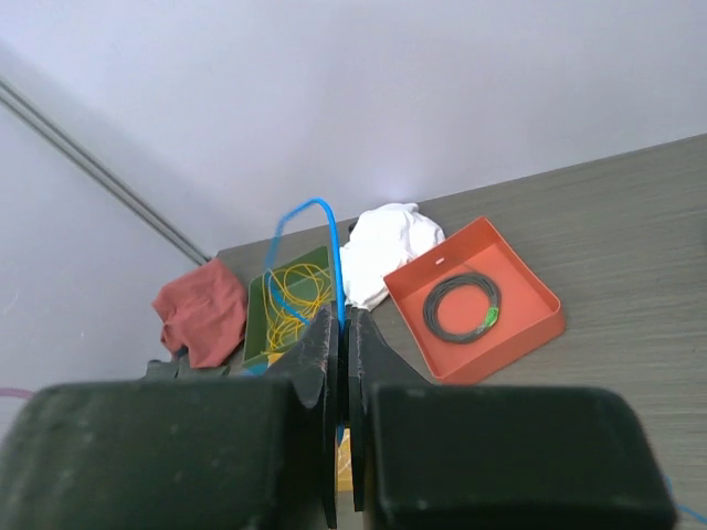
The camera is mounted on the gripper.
Query: Measured from the camera, what are the coordinates of the black coil along x right, y down, z forward? Please use meters.
Result: (0.177, 0.022, 0.667)
